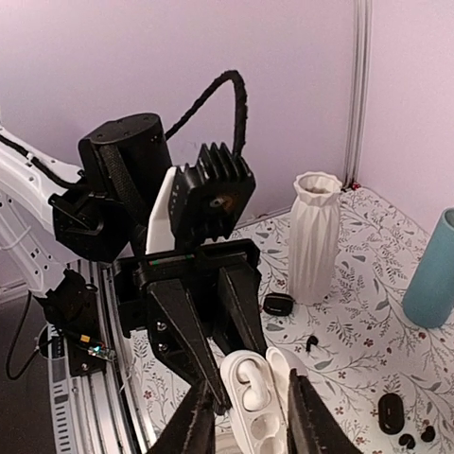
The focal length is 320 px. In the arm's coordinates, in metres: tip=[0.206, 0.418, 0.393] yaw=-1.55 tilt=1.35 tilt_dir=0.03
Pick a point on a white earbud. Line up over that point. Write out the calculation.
White earbud: pixel (256, 397)
Spot straight below the gripper: (259, 440)
Error right in the image ≈ 0.000 m
Error up in the image ≈ 0.017 m
Image right, in the arm's axes = (cos(yaw), sin(yaw)) = (cos(-1.55), sin(-1.55)) = (0.021, -1.000)
Image up, in the arm's axes = (-sin(yaw), cos(yaw)) = (1.000, 0.021)
Move = error right × image right + error up × image up = 0.000 × (0.021, -1.000) + 0.017 × (1.000, 0.021) = (0.017, 0.000) m
New position = tip + move = (0.206, 0.418) + (0.017, 0.000) = (0.223, 0.418) m
Distance to move = √(0.017² + 0.000²) = 0.017 m
Lined up before the move (within 0.02 m)? 0.017 < 0.02, so yes
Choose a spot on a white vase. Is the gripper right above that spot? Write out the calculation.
White vase: pixel (315, 212)
Spot straight below the gripper: (259, 440)
Error right in the image ≈ 0.088 m
Error up in the image ≈ 0.326 m
Image right, in the arm's axes = (cos(yaw), sin(yaw)) = (cos(-1.55), sin(-1.55)) = (0.021, -1.000)
Image up, in the arm's axes = (-sin(yaw), cos(yaw)) = (1.000, 0.021)
Move = error right × image right + error up × image up = 0.088 × (0.021, -1.000) + 0.326 × (1.000, 0.021) = (0.328, -0.081) m
New position = tip + move = (0.206, 0.418) + (0.328, -0.081) = (0.534, 0.337) m
Distance to move = √(0.328² + (-0.081)²) = 0.338 m
Lined up (within 0.02 m)? 0.338 ≥ 0.02, so no
